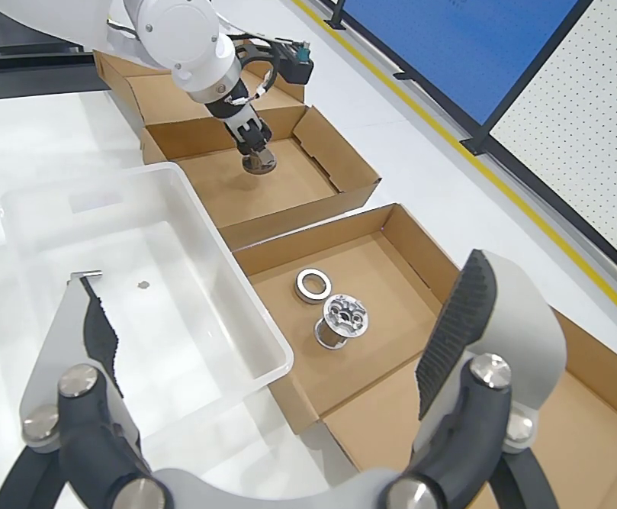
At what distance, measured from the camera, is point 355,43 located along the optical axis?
7.043 feet

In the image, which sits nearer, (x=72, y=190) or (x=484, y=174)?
(x=72, y=190)

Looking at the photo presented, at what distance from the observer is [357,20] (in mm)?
2132

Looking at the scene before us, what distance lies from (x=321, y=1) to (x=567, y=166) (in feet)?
6.078

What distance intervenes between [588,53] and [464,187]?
74.8 cm

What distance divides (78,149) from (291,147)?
0.340 metres

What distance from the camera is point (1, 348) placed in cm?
35.2

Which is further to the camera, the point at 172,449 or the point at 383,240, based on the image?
the point at 383,240

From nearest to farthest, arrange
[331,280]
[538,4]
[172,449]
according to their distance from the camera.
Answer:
[172,449]
[331,280]
[538,4]

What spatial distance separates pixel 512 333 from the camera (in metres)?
0.084

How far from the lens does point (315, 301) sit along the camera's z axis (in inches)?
19.26

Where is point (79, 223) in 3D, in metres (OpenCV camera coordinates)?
(-0.285, -0.034, 0.442)

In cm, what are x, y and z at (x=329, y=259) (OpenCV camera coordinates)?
(3.0, 1.2, 54.1)

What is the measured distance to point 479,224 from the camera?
1.430 metres

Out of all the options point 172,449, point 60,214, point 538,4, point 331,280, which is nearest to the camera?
point 172,449

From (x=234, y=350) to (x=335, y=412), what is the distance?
0.129m

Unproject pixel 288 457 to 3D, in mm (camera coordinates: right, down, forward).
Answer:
(-21, 208, 380)

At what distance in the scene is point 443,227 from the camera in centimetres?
134.5

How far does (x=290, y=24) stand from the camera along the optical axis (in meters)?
2.059

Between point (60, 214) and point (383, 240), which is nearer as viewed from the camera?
point (60, 214)

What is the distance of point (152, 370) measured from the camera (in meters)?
0.385

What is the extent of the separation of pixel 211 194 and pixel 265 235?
10.3 centimetres

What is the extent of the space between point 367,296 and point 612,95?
1615 millimetres
